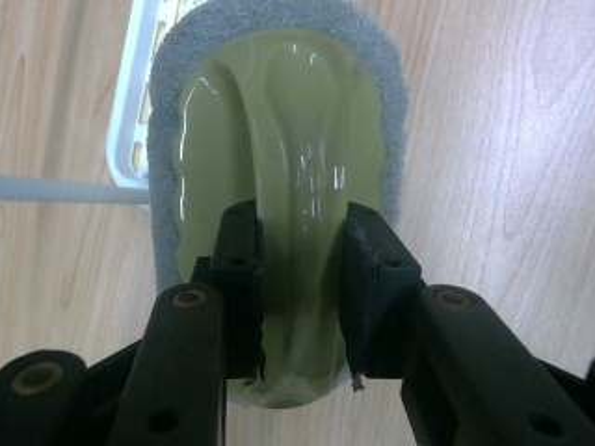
Query: Range to point (350, 25)?
Result: 11.4 cm.
Query: So how far is point (283, 23) from point (196, 21)?
Result: 2.5 cm.
Query: Please tell me whether point (283, 23) or point (532, 75) is farther from the camera.
Result: Point (532, 75).
